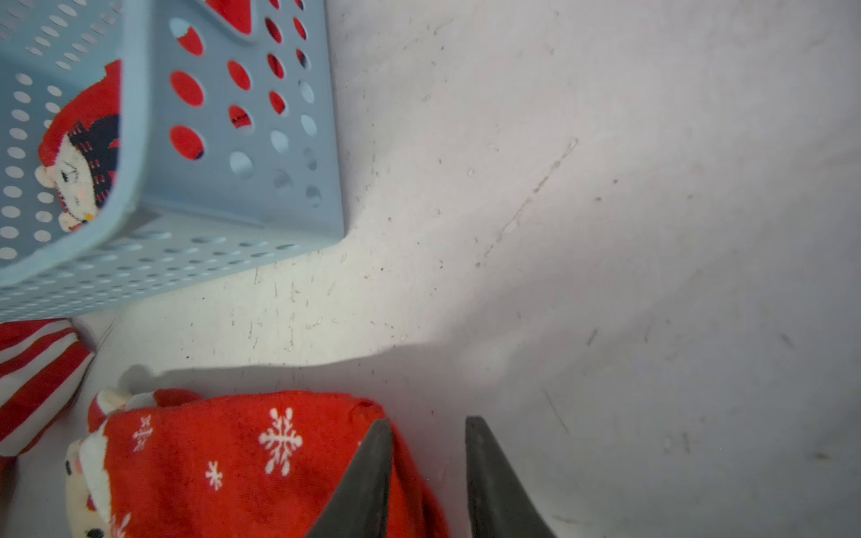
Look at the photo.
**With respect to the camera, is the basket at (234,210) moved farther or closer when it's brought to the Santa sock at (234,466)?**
farther

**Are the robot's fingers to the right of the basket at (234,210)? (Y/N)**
Y

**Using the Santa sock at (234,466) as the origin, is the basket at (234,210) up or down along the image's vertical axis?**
up

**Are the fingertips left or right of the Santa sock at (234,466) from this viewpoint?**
right

